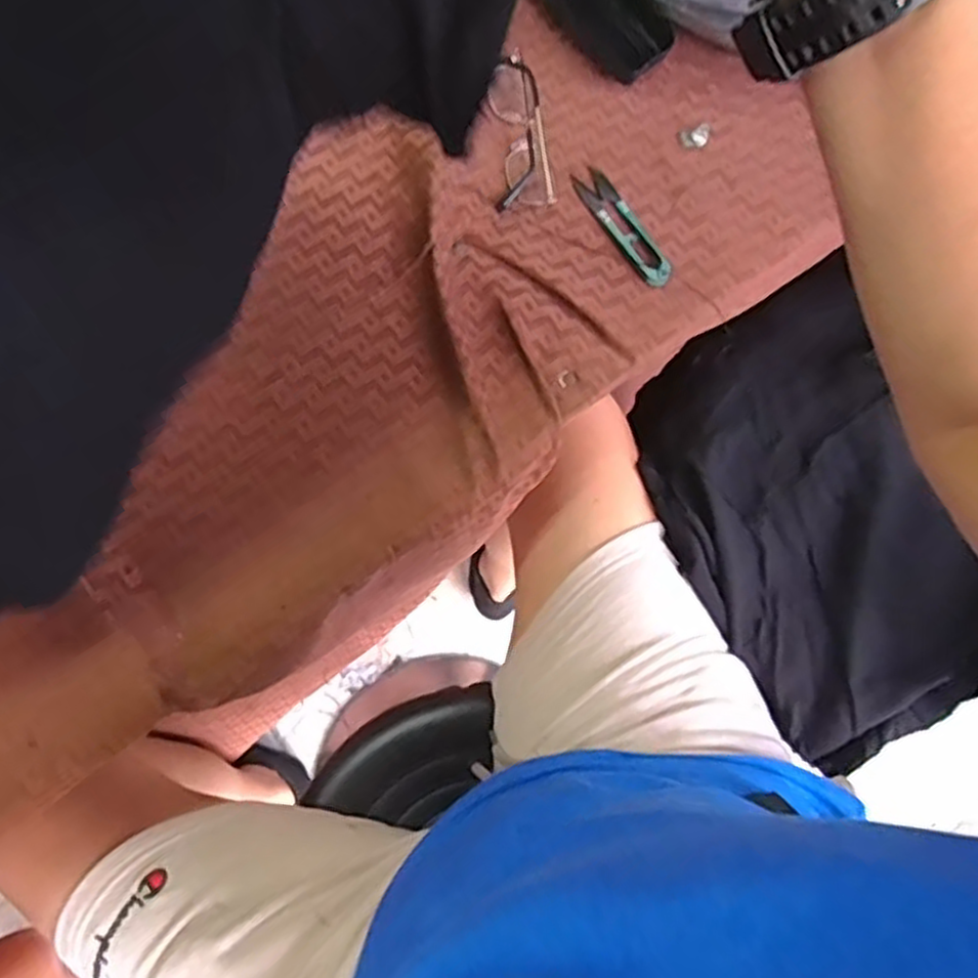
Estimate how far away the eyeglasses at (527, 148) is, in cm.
53.3
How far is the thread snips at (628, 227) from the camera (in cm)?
53.2
